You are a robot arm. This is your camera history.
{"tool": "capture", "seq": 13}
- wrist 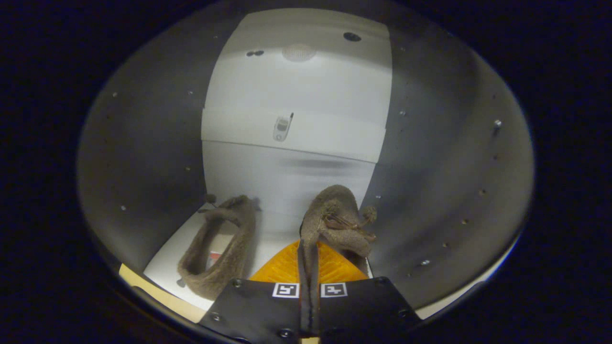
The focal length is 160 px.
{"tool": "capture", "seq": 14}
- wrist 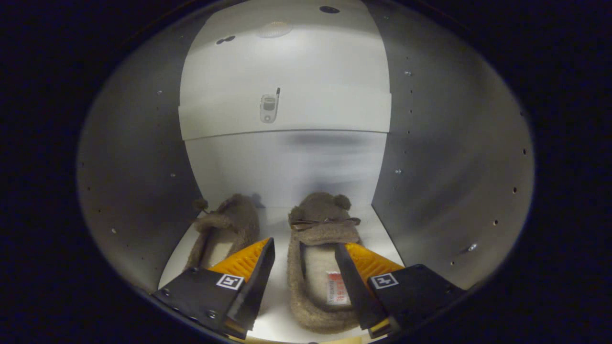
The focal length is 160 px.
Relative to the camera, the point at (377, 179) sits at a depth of 269 mm.
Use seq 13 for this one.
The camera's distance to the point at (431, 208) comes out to 126 mm.
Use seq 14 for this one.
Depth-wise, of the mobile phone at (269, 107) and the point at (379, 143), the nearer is the mobile phone at (269, 107).
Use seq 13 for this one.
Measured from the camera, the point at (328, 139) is 270 mm away.
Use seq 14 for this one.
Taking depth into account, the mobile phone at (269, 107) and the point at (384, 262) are 247 mm apart.
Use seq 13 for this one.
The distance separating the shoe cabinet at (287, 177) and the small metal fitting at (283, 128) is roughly 105 mm.
